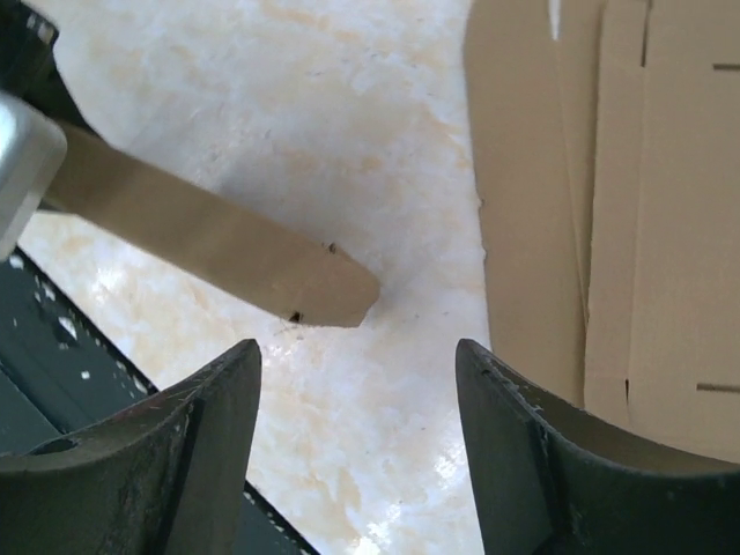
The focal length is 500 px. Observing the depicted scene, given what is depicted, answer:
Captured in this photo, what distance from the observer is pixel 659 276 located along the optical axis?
303 mm

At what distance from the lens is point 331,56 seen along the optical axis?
0.34 metres

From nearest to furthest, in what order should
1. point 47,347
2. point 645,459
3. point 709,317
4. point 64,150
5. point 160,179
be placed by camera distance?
point 645,459 → point 64,150 → point 160,179 → point 709,317 → point 47,347

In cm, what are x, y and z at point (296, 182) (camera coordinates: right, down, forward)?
(-4.9, -6.4, 33.6)

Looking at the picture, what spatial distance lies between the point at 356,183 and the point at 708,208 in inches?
8.62

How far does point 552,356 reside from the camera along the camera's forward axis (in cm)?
31.2

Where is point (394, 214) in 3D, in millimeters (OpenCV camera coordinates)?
(16, -41, 329)

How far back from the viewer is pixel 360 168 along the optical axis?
0.33 m

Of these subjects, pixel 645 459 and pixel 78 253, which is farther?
pixel 78 253

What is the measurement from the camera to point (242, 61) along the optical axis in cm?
34.4

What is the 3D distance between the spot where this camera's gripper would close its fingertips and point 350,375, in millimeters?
183

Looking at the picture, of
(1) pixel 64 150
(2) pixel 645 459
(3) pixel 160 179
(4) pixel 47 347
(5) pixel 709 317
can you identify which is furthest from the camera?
(4) pixel 47 347

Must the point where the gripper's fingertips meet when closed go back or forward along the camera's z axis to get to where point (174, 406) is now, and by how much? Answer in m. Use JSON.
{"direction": "back", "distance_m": 0.057}

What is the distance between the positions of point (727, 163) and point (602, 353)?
0.14 metres

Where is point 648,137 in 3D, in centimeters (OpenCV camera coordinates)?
(17.2, -8.7, 30.7)

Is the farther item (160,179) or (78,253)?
(78,253)

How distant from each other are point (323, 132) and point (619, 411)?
0.843 feet

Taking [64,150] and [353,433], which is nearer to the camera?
[64,150]

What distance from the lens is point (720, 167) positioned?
30.4 cm

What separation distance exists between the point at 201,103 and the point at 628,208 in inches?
11.36

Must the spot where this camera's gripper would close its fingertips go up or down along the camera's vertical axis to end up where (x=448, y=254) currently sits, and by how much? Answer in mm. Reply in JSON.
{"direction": "up", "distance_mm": 36}

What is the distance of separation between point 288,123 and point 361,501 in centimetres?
25.5

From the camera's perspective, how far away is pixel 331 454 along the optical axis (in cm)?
32.5

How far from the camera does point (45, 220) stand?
351 millimetres

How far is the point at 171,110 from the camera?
347 millimetres

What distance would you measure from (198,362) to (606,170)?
0.953ft

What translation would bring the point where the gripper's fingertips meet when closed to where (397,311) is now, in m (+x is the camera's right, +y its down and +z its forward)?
(0.021, 0.001, 0.177)
